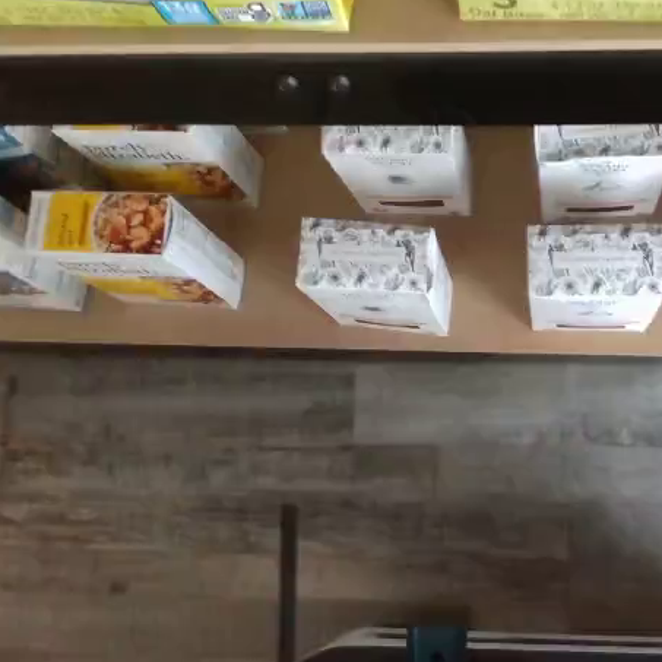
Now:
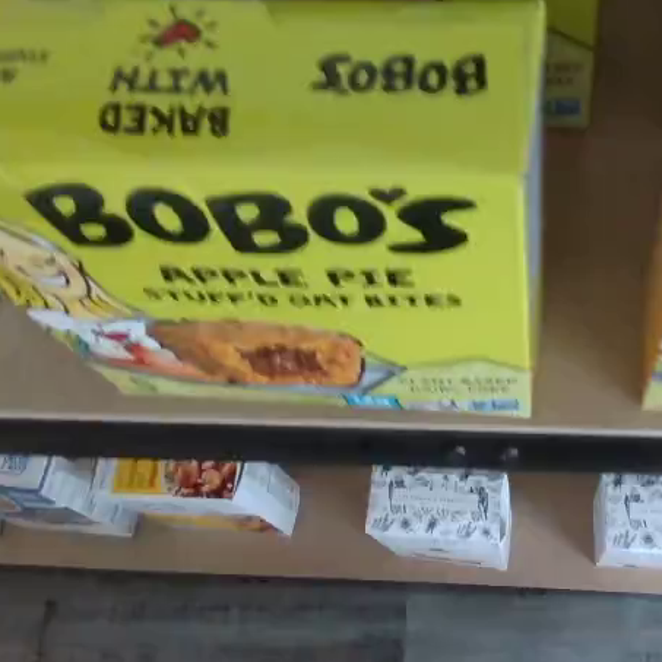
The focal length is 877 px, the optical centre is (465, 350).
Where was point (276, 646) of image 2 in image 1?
[232, 414]
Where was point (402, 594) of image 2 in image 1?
[350, 365]
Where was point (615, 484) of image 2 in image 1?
[540, 235]
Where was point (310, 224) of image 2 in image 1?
out of view
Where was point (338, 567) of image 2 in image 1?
[284, 336]
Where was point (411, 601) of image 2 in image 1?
[359, 371]
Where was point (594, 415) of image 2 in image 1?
[413, 28]
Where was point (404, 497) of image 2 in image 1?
[332, 252]
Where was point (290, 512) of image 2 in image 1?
[233, 282]
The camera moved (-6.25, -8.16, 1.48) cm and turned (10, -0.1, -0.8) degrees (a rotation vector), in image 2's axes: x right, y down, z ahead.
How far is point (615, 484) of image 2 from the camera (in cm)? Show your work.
Match in image 1: (540, 235)
Lens distortion: small
Without the rotation = (540, 235) rotated by (-10, 0.1, 0.8) degrees = (542, 390)
Parallax in y = 390 - 484 = -94 px
Pixels from centre = 390 - 350 = 40 px
Depth = (focal length * move down - pixels from centre * move ahead) / parallax = (877 * (-8.16) - 40 * 1.48) / (-94) = (-7156.32 - 59.2) / (-94) = -7215.52 / (-94) = 76.8 cm
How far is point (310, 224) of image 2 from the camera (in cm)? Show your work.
Match in image 1: out of view, so can't triangulate
Estimated depth: about 20.0 cm
